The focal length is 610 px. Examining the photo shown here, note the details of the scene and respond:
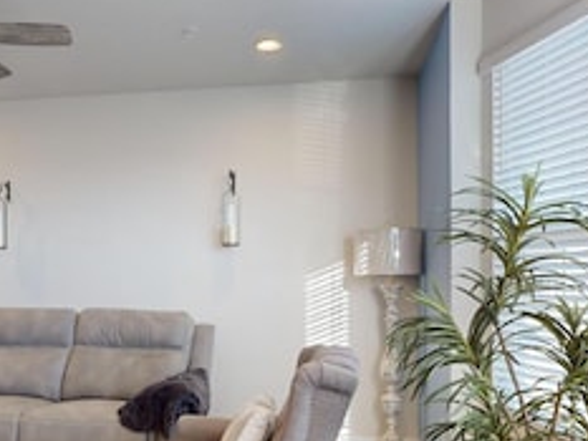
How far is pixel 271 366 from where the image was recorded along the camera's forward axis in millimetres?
4505

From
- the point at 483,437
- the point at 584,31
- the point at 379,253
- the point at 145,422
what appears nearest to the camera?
the point at 483,437

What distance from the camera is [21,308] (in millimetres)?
4386

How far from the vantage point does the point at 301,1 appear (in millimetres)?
3307

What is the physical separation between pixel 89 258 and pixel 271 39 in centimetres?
220

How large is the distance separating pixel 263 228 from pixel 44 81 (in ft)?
6.38

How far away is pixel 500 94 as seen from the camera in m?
3.28

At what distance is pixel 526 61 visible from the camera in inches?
122

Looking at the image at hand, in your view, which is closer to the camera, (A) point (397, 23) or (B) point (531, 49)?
(B) point (531, 49)

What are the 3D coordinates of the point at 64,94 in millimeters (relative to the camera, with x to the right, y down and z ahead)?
(-1835, -976, 4691)

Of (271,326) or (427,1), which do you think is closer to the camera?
(427,1)

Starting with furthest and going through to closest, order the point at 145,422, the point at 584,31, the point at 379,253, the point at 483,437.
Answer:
1. the point at 379,253
2. the point at 145,422
3. the point at 584,31
4. the point at 483,437

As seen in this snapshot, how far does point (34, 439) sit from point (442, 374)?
244 cm

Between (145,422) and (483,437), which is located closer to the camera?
(483,437)

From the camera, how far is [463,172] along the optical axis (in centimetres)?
340

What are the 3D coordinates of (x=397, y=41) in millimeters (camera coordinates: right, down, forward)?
(594, -1079, 3967)

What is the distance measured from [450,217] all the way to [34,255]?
3188mm

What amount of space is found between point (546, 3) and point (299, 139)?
80.4 inches

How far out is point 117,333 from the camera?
13.7ft

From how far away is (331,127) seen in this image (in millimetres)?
4672

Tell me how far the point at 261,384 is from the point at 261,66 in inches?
90.3

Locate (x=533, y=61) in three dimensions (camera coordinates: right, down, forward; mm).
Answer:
(1074, -715, 3054)

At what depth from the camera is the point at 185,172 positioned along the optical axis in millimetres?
4672
